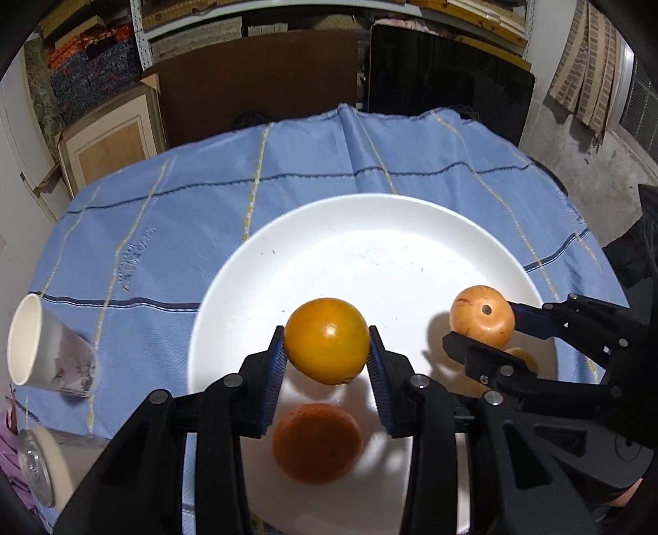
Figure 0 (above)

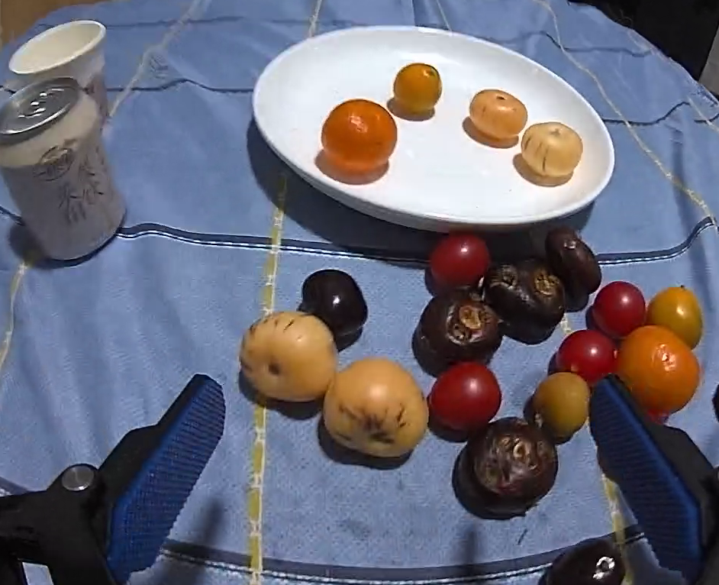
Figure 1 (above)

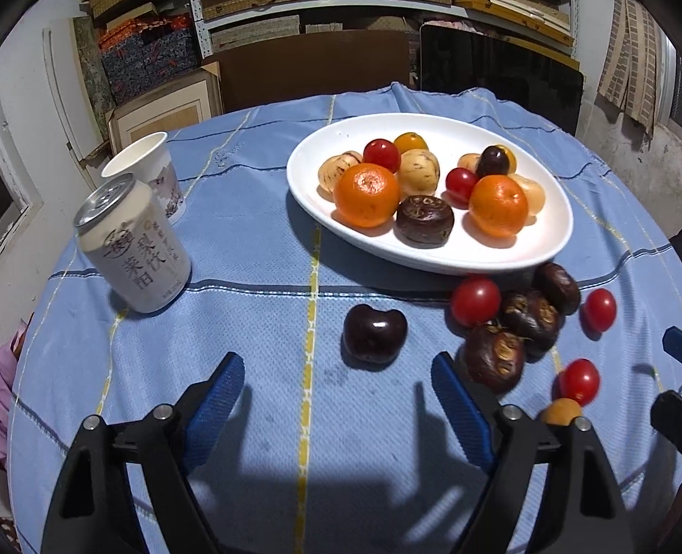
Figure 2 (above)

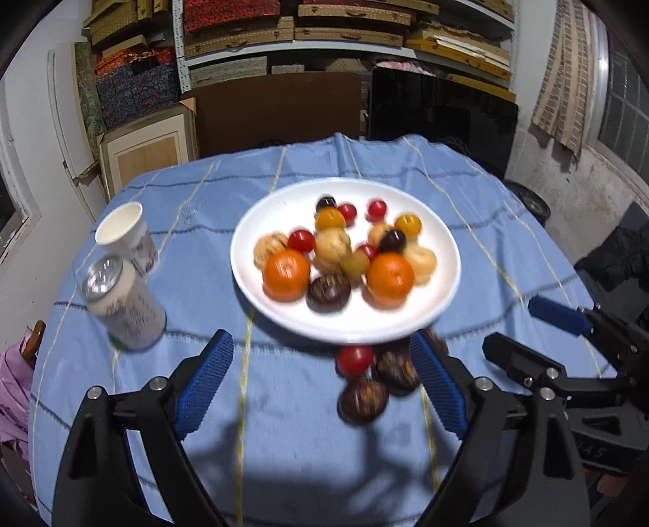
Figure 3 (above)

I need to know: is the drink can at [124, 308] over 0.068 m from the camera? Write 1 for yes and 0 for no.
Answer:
1
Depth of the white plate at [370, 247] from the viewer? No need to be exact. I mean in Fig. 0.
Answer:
Around 0.21 m.
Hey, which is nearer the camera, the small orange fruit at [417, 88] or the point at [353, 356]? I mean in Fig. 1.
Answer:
The point at [353, 356].
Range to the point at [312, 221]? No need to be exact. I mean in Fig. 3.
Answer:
Around 0.33 m.
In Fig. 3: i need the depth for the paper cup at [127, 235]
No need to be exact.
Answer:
Around 0.21 m.
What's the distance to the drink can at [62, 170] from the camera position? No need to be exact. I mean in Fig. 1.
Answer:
Around 0.19 m.
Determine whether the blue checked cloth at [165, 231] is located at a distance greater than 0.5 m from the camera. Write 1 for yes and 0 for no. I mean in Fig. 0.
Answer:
0
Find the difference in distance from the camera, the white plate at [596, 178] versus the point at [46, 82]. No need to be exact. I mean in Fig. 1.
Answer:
Around 0.07 m.
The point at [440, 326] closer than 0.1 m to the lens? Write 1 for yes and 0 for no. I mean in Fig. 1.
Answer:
0
